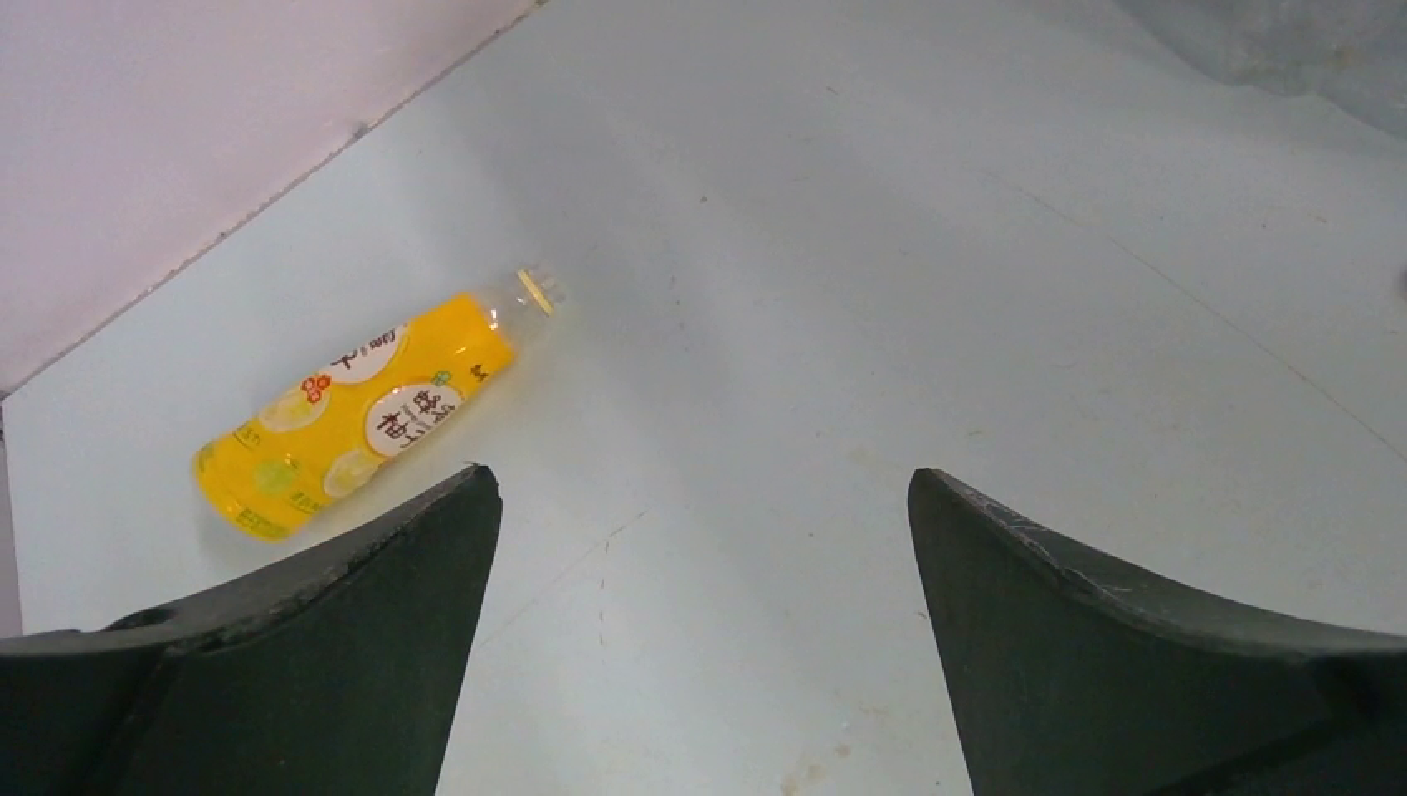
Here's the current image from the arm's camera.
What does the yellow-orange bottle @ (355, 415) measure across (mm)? 59
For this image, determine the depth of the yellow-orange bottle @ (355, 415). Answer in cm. 37.3
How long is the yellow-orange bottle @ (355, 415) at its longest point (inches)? 8.1
